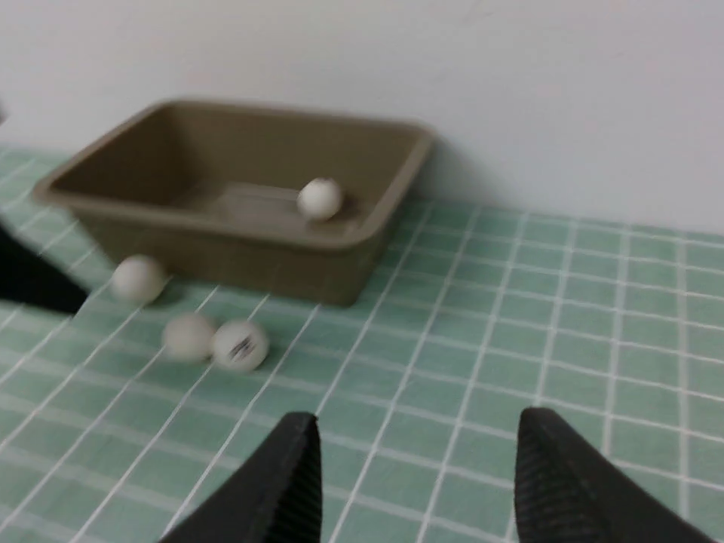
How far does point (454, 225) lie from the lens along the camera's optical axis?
67.5 centimetres

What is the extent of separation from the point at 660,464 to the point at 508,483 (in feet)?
0.32

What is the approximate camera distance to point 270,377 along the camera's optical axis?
0.52 metres

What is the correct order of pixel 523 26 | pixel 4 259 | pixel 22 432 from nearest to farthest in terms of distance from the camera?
pixel 4 259 < pixel 22 432 < pixel 523 26

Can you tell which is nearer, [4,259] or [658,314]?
[4,259]

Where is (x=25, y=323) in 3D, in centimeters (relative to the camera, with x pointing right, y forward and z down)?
(-27.9, 58.5, 4.4)

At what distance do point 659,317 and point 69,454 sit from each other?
449 millimetres

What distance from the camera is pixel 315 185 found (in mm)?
674

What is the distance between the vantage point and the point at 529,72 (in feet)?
2.00

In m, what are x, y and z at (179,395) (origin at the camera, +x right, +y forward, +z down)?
(-0.133, 0.504, 0.090)

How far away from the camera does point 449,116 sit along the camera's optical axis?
66.2 centimetres

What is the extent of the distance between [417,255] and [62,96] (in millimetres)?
473

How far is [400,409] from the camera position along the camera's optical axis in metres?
0.48

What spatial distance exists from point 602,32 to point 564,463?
556mm

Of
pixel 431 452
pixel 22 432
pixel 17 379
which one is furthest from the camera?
pixel 17 379

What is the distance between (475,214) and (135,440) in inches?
15.26

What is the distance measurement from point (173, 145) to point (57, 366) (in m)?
0.28

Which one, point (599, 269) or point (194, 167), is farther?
point (194, 167)

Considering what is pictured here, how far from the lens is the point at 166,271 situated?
2.034ft

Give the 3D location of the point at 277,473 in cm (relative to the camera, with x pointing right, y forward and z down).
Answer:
(-1.1, 9.2, 2.7)

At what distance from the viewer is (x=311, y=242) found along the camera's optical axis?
1.664ft

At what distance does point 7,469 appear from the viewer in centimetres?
45.9

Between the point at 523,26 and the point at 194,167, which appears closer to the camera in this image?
the point at 523,26
